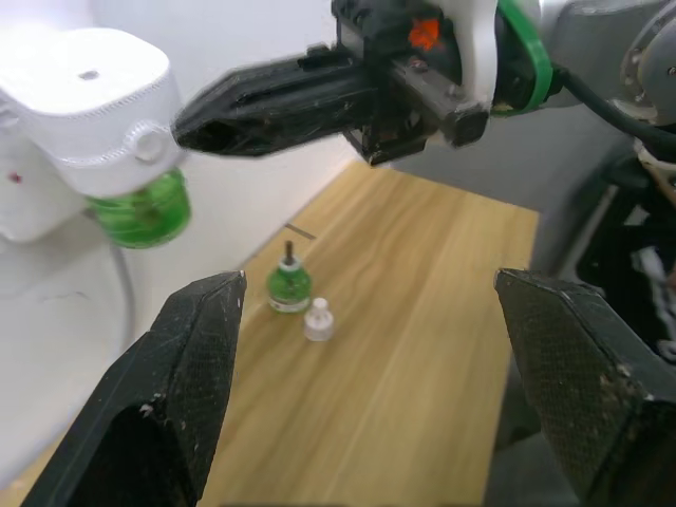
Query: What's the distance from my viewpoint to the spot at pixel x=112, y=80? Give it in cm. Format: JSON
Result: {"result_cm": 15.5}
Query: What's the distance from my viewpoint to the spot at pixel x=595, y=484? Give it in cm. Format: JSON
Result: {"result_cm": 6.6}
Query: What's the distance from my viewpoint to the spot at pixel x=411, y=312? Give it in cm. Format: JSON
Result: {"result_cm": 42.9}
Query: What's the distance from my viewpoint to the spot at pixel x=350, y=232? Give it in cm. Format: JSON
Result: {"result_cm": 52.7}
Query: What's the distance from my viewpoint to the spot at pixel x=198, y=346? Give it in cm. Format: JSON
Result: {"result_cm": 7.1}
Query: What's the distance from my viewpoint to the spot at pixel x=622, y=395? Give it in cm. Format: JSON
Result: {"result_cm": 6.1}
